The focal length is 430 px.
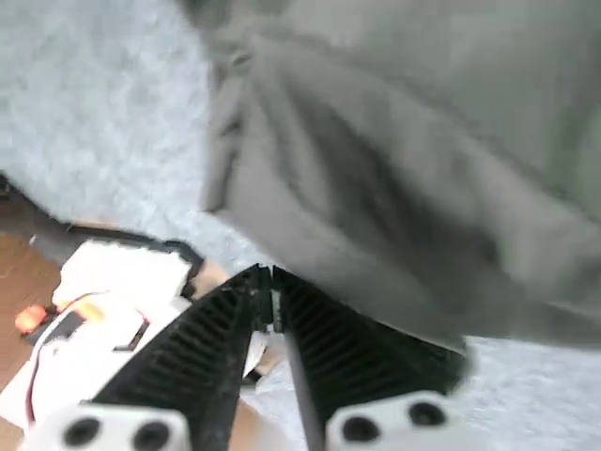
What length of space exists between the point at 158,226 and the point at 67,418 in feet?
0.340

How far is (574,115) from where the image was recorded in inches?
3.74

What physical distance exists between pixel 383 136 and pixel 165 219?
0.094m

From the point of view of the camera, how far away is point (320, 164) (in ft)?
0.406

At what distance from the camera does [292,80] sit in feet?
0.365

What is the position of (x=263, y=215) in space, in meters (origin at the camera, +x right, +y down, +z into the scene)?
(-0.010, -0.001, 0.140)

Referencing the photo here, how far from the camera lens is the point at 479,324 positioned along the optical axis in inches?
5.97

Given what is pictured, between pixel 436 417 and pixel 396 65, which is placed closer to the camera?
pixel 436 417

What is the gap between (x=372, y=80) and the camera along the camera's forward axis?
0.104 meters

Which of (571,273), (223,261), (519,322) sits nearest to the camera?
(571,273)

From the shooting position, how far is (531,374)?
0.164 m

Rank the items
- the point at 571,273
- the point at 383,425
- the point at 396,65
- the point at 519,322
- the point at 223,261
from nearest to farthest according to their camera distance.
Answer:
the point at 383,425 → the point at 396,65 → the point at 571,273 → the point at 519,322 → the point at 223,261

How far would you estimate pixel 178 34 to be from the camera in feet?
0.366

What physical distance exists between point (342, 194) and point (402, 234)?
0.024 metres

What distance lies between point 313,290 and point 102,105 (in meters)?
0.089

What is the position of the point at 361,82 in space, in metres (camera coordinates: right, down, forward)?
(0.016, -0.034, 0.105)

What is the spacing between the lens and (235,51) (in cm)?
11.0

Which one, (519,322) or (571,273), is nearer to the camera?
(571,273)

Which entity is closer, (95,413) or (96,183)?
(95,413)

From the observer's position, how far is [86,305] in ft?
0.659

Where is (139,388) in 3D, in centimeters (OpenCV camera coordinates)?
(-3.1, 3.3, 8.4)

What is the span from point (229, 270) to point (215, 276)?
0.034ft

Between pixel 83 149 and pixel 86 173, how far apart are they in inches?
0.46
